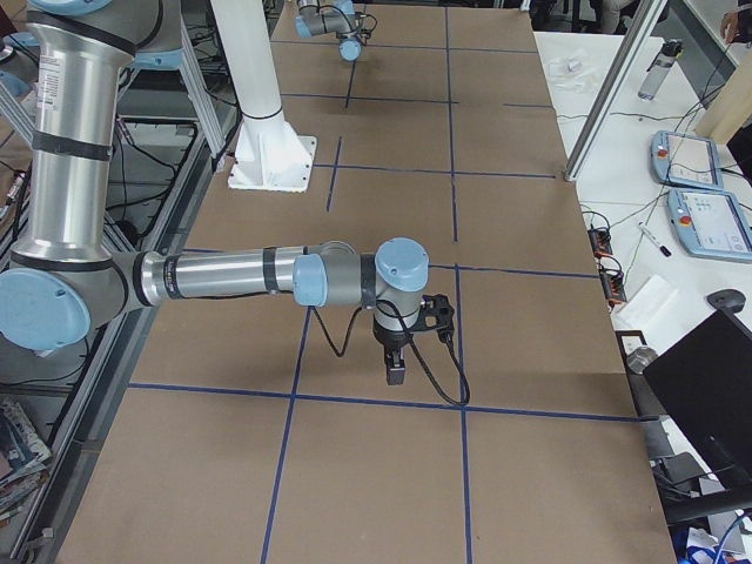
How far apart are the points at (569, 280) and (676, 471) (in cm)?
51.5
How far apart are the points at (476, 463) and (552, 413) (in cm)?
22.1
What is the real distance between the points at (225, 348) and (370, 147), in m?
0.859
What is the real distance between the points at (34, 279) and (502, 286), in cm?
102.0
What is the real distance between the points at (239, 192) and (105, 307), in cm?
83.9
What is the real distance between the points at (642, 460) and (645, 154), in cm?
122.9
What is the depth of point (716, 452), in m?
0.876
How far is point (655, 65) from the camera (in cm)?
181.6
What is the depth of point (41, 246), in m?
0.561
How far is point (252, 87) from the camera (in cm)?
119.4
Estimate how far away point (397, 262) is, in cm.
59.6
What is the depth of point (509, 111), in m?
1.665
